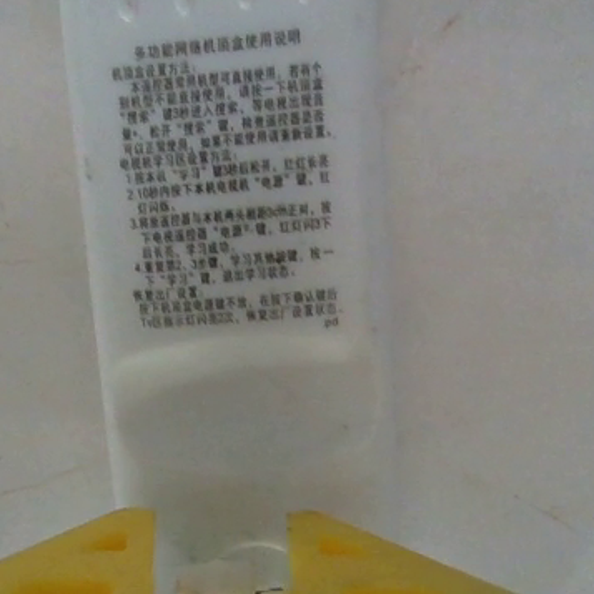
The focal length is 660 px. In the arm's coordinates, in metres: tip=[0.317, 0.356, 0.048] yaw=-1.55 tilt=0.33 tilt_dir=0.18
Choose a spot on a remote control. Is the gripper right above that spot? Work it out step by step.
Remote control: at (220, 162)
Going straight down, the gripper lands at: (229, 506)
Offset right in the image ≈ -0.001 m
Offset up in the image ≈ 0.055 m
Image right, in the arm's axes = (cos(yaw), sin(yaw)) = (cos(-1.55), sin(-1.55)) = (0.021, -1.000)
Image up, in the arm's axes = (-sin(yaw), cos(yaw)) = (1.000, 0.021)
Move = offset right · image right + offset up · image up = -0.001 · (0.021, -1.000) + 0.055 · (1.000, 0.021) = (0.055, 0.002) m
New position = tip + move = (0.317, 0.356) + (0.055, 0.002) = (0.372, 0.358) m
Length of the move = √(0.055² + 0.002²) = 0.055 m
Lined up (within 0.02 m)? 0.055 ≥ 0.02, so no
